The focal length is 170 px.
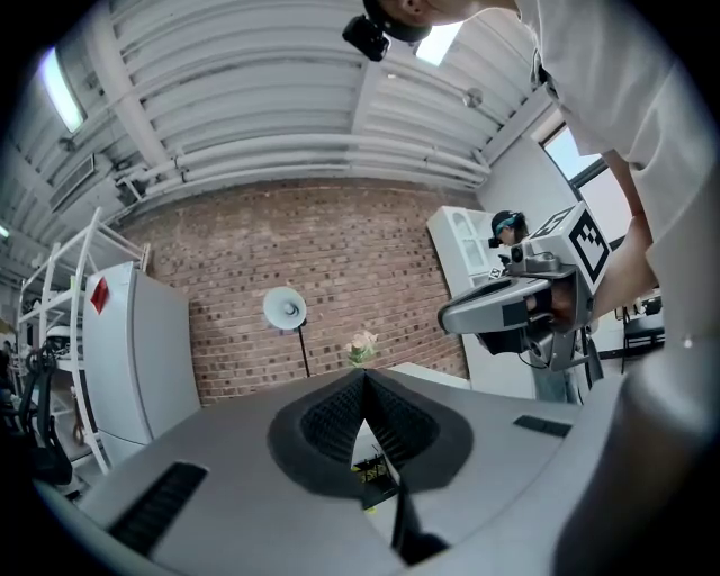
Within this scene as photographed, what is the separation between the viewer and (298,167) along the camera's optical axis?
128.9cm

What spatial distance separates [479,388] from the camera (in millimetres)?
1193

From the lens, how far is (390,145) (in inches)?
51.16

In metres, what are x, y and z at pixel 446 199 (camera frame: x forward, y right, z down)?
(1.914, 1.094, -1.097)

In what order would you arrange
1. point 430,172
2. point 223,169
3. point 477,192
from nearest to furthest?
point 223,169
point 430,172
point 477,192

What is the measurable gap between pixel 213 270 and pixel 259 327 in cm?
58.7

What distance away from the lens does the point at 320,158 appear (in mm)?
1281

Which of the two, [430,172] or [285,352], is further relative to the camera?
[430,172]

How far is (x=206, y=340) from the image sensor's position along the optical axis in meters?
0.919

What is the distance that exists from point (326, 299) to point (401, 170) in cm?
155.1

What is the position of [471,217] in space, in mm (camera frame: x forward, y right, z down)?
(1526, 1163, -706)

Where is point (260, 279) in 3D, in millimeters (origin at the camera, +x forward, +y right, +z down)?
(1132, -730, -39)

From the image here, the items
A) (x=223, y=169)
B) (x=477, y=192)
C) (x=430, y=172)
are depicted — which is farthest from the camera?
(x=477, y=192)

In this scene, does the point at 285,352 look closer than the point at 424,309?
Yes

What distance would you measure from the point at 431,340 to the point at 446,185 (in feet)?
6.745

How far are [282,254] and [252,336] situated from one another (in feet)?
2.088

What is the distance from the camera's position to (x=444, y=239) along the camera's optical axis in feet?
4.589

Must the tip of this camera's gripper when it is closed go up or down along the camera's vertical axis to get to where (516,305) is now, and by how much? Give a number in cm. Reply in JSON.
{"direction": "up", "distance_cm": 3.7}

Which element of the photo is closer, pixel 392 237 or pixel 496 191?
pixel 392 237

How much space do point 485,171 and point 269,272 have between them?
277.4cm

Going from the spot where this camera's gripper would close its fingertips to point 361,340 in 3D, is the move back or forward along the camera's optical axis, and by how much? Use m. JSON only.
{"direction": "forward", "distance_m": 0.693}

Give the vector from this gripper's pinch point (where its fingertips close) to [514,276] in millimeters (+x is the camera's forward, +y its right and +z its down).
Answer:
(49, 173, -64)

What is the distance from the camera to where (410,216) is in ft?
5.390

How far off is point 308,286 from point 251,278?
0.433 metres

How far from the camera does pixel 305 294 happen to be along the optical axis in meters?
1.187

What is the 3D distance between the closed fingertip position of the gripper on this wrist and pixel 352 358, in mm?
781

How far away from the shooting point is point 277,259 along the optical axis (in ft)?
3.941
